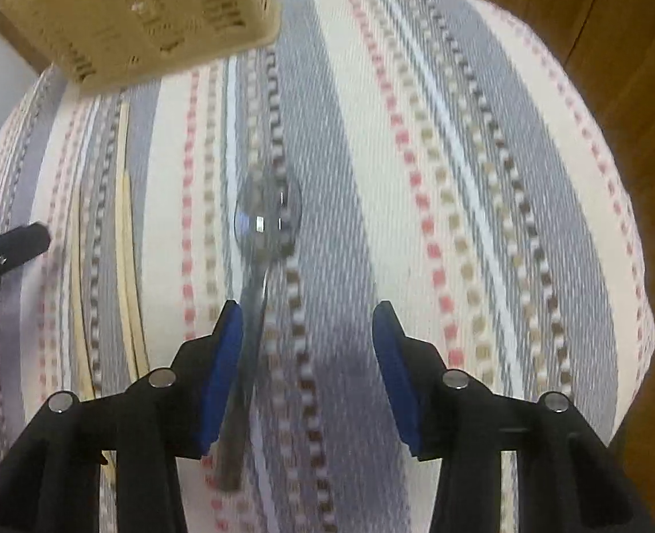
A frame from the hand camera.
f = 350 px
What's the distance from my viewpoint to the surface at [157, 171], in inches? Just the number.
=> 7.7
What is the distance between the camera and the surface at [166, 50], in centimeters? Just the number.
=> 19.6
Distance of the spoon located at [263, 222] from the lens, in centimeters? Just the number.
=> 17.7
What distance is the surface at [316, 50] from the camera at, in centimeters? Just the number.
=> 20.3
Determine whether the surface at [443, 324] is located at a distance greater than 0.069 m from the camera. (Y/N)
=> Y
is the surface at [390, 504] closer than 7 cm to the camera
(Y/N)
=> N
